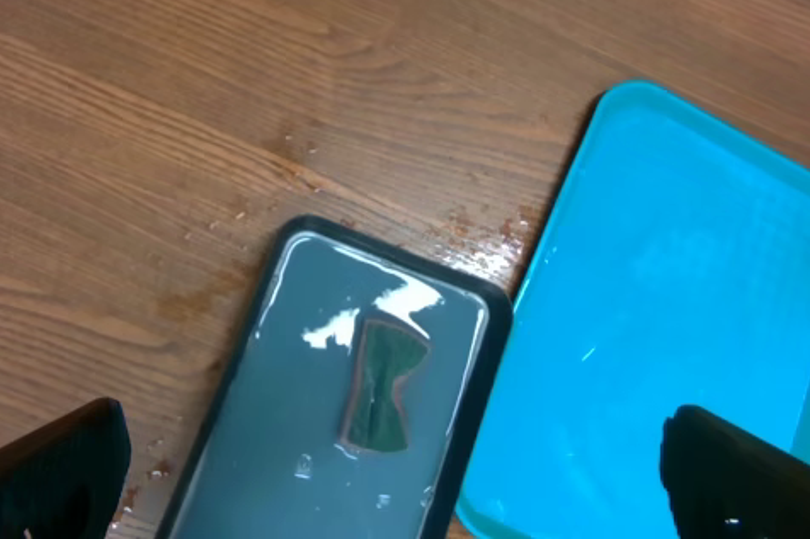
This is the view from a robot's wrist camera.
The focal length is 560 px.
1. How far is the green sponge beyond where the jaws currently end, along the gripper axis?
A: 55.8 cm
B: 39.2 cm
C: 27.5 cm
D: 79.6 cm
C
